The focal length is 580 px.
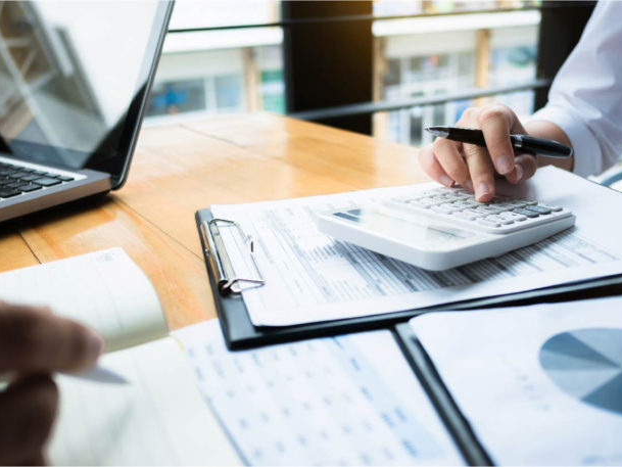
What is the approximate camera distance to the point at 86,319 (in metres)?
0.29

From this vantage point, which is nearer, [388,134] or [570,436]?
[570,436]

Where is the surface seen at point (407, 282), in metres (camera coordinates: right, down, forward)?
(0.06, 0.03, 0.35)

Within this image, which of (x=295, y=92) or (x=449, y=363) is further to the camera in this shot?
(x=295, y=92)

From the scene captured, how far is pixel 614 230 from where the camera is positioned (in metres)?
0.41

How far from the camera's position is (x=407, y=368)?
0.27 metres

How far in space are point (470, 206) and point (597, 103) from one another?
0.47 m

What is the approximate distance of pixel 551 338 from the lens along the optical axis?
275 mm

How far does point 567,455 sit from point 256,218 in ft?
1.00

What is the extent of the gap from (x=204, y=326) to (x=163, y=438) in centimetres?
10

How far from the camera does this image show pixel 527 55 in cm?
272

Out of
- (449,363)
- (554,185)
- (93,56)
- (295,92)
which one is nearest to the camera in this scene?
(449,363)

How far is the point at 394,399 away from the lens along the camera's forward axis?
0.80ft

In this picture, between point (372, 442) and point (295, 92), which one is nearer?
point (372, 442)

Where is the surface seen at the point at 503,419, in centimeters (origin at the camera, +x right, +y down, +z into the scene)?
(7, 7, 22)

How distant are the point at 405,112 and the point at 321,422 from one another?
171cm

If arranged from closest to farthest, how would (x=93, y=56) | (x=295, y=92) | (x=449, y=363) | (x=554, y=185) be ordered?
1. (x=449, y=363)
2. (x=554, y=185)
3. (x=93, y=56)
4. (x=295, y=92)

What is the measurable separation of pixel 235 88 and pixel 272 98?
1.68 m

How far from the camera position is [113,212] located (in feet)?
1.79

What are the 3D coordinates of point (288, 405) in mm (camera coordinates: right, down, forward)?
(-10, 72, 244)

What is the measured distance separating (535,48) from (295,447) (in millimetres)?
2091

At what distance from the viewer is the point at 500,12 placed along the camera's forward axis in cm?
175

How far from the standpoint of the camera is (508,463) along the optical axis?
20cm
